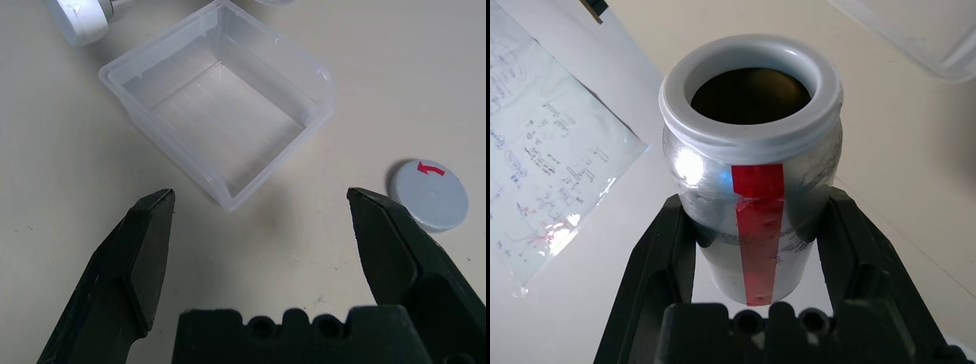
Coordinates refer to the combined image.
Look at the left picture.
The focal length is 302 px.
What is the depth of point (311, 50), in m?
0.251
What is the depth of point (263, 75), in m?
0.225
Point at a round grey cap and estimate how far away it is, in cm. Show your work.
Position in the image: (432, 194)
Opposite edges: (402, 165), (460, 222)
Size in pixels = √((460 − 402)² + (222 − 165)²) = 81 px
Real size ≈ 5.0 cm
Depth = focal length × real size / size in pixels = 302 × 5.0 / 81 = 18.6 cm
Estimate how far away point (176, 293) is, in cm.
16.3
